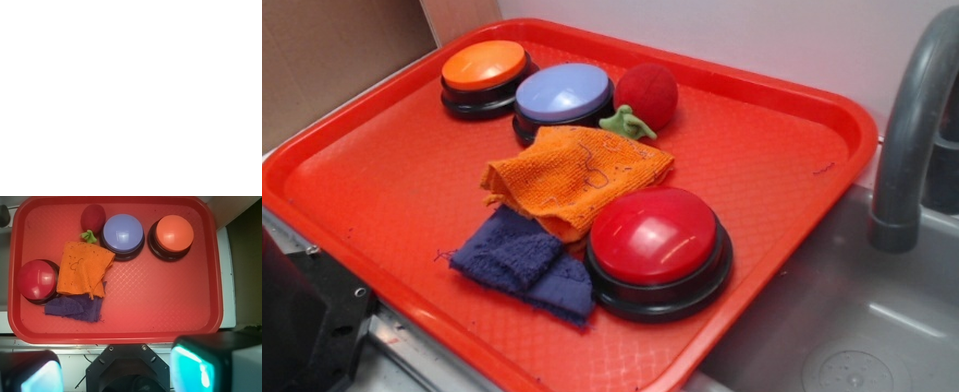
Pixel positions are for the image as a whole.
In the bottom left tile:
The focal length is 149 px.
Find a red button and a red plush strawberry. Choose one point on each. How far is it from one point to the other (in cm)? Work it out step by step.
Red button: at (36, 280), depth: about 24.8 cm
Red plush strawberry: at (93, 219), depth: about 25.7 cm
Offset across the image: about 14.4 cm
Depth offset = 25.7 - 24.8 = 0.9 cm
Straight-line distance = sqrt(offset across the image^2 + depth offset^2) = sqrt(14.4^2 + 0.9^2) = 14.4 cm
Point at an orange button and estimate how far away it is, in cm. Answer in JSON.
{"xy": [173, 235], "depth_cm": 25.1}
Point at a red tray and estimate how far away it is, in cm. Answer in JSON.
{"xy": [169, 313], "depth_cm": 28.0}
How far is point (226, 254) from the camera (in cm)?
29.3
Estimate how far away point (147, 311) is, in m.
0.280
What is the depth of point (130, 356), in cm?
25.9
